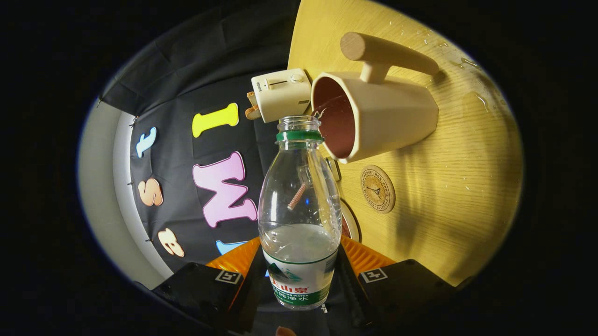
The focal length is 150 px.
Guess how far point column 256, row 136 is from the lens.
65.3 centimeters.
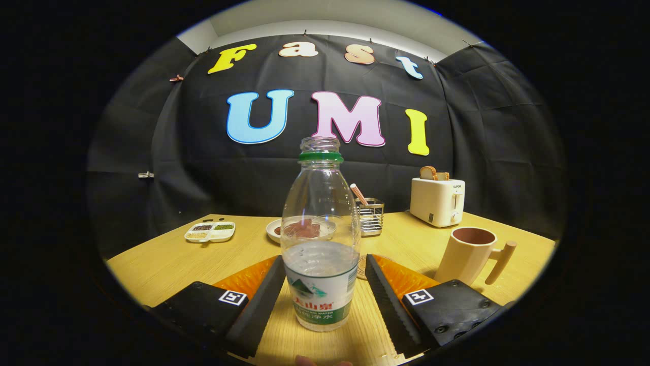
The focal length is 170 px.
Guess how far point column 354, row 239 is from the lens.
11.6 centimeters.
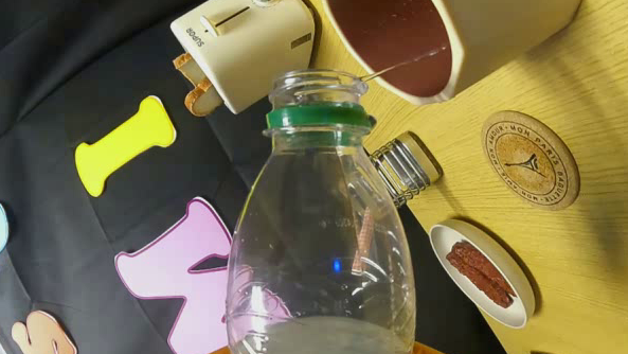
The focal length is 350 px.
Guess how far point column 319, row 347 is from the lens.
8.2 centimeters.
